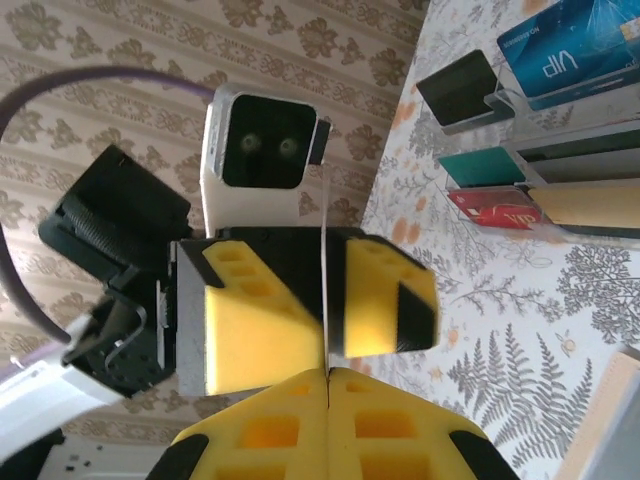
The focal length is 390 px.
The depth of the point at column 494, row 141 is 318 mm.
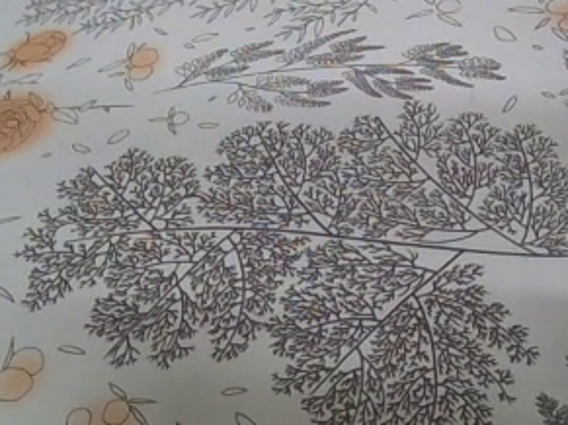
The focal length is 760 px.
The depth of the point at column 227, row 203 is 219 mm.
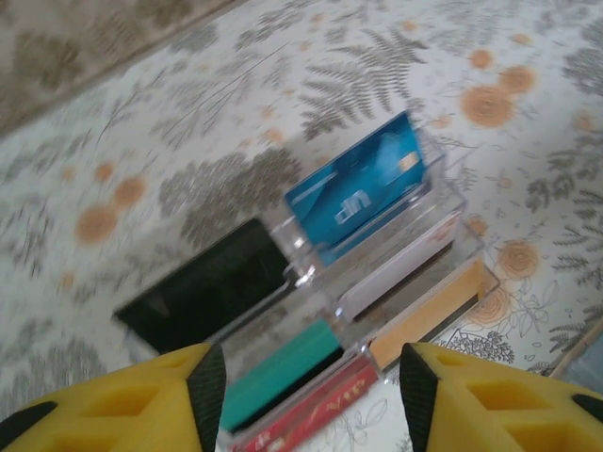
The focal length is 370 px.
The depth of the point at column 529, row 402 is 63 mm.
